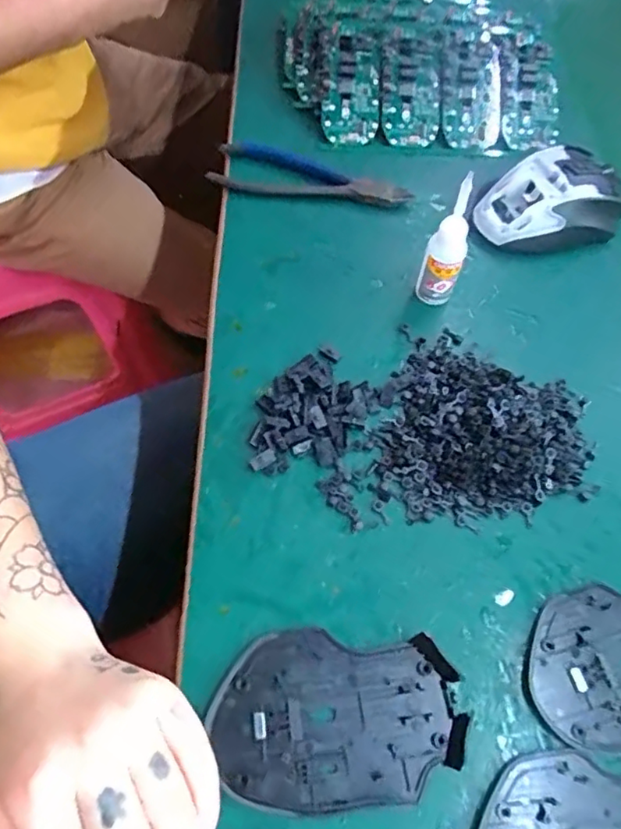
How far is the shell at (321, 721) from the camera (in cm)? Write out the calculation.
Edge pixels: (204, 721), (469, 721)
True size parallel to the image plane ≈ 12.2 cm
Size in the image = 469 − 204 = 265 px
Focal length ≈ 580 px
Depth = focal length × true size / size in the image = 580 × 12.2 / 265 = 26.7 cm
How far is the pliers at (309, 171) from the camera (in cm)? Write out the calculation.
Edge pixels: (209, 172), (397, 206)
True size parallel to the image plane ≈ 14.6 cm
Size in the image = √((397 − 209)² + (206 − 172)²) = 191 px
Depth = focal length × true size / size in the image = 580 × 14.6 / 191 = 44.3 cm
